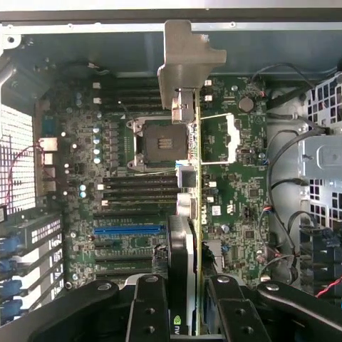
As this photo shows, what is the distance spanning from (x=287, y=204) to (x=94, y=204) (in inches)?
10.78

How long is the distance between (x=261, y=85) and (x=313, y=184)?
0.15m

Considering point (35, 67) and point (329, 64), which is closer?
point (35, 67)

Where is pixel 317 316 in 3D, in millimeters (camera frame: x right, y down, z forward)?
(44, 43, 83)

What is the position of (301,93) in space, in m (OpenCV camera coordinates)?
(0.188, -0.111, 0.403)

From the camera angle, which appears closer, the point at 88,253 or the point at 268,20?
the point at 268,20

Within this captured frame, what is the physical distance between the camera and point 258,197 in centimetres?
39.0

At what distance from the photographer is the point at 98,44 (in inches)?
11.20

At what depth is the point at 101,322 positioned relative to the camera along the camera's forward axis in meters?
0.09

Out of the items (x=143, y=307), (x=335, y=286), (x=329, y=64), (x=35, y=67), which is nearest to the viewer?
(x=143, y=307)

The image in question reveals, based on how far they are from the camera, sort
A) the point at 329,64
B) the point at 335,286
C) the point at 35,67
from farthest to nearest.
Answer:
1. the point at 329,64
2. the point at 335,286
3. the point at 35,67

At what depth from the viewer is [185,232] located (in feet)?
0.44

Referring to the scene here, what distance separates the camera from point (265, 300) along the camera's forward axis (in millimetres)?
94

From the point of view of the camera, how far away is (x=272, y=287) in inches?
3.89

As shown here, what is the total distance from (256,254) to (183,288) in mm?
295

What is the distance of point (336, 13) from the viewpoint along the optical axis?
0.24m

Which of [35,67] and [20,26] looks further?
[35,67]

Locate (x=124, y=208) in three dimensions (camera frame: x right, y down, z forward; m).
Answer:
(-0.063, 0.051, 0.383)

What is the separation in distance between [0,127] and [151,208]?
8.07 inches

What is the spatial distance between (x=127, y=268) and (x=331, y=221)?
0.894ft

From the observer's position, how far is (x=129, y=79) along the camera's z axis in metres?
0.38

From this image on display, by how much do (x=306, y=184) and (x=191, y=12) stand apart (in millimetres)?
284

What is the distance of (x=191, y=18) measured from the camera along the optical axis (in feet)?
0.78
